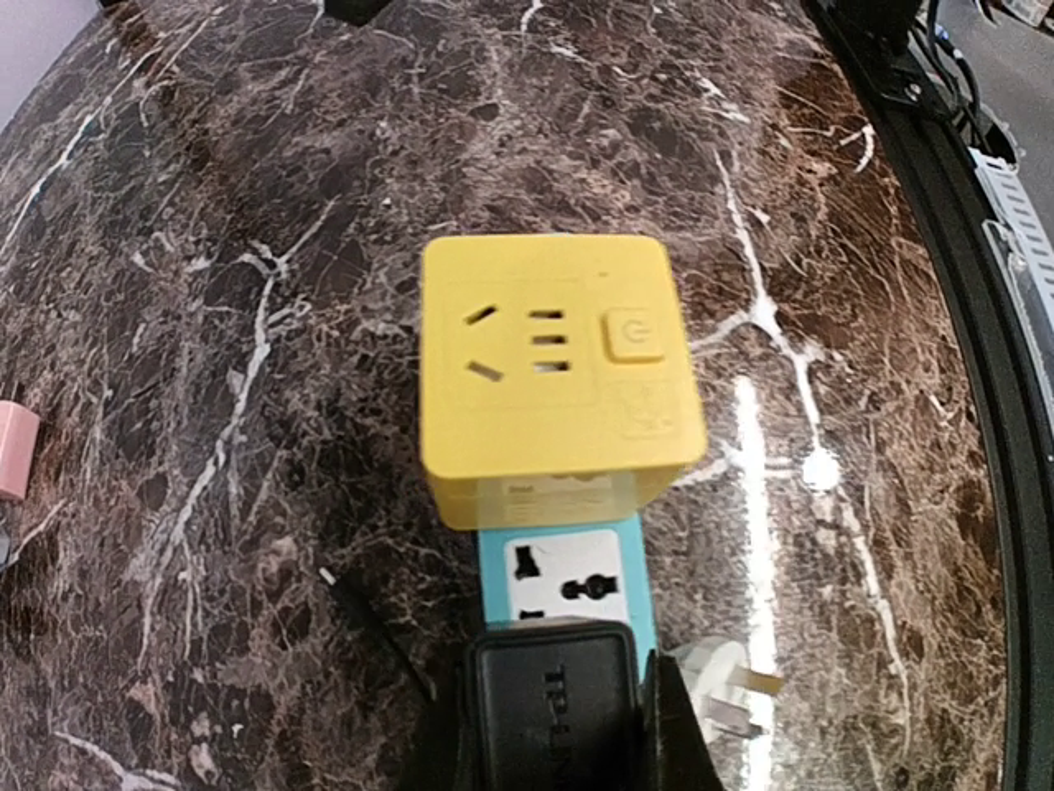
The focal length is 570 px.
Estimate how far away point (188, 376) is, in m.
0.222
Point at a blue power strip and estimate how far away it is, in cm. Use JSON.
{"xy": [496, 572], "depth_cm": 16.0}
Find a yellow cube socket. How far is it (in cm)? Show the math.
Position in the image: (562, 411)
Edges: (421, 384), (692, 374)
Size in the image = √((692 − 421)² + (384 − 374)²) = 271 px
Physical size ≈ 5.8 cm
Distance = focal length × physical size ÷ size in the image = 570 × 5.8 ÷ 271 = 12.2 cm
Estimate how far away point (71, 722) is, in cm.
16.2
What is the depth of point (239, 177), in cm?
26.9
